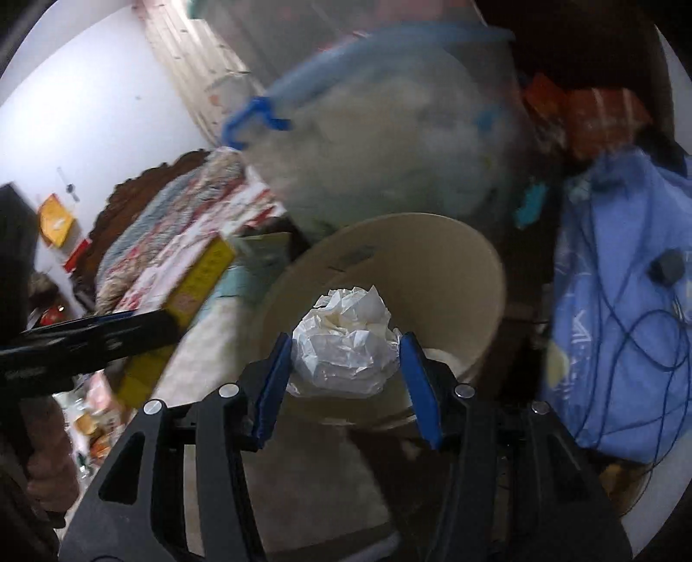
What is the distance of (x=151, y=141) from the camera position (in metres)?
1.711

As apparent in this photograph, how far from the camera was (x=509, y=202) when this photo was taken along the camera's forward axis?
16.04 inches

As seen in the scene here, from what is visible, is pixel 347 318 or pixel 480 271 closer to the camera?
pixel 347 318

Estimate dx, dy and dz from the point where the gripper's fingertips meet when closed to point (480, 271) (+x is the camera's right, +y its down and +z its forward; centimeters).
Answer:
(10.4, -4.1, 5.8)

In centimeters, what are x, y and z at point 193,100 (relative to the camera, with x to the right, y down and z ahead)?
(-129.7, -152.4, 163.0)

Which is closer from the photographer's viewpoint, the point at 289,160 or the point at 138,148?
the point at 289,160

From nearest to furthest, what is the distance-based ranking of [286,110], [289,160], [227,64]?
1. [286,110]
2. [289,160]
3. [227,64]

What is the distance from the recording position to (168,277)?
2.676 ft

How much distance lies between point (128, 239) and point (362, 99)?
2118 mm

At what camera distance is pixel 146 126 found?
1.631m

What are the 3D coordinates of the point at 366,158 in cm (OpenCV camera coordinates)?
(2.3, -12.5, 25.9)

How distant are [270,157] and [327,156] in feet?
0.428

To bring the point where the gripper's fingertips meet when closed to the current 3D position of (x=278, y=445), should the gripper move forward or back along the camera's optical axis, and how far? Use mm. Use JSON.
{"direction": "forward", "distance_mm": 33}

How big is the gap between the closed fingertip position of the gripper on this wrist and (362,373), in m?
0.017

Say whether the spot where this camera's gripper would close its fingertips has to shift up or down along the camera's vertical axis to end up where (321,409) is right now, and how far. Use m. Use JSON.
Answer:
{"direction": "down", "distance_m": 0.049}

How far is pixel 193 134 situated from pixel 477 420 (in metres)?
2.761

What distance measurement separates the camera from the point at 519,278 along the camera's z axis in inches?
15.43

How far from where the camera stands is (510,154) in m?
0.365

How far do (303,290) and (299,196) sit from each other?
18.7 centimetres

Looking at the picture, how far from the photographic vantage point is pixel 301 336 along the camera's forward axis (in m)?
0.122

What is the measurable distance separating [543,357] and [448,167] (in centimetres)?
25.9

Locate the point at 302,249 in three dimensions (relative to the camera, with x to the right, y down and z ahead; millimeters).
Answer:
(-103, -70, 647)

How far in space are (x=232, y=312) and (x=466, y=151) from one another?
1.061 feet

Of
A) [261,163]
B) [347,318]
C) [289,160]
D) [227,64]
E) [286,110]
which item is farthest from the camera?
[227,64]

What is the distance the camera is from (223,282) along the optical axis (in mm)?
348

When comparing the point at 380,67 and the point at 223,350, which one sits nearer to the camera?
the point at 380,67

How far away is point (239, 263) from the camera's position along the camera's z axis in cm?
40.8
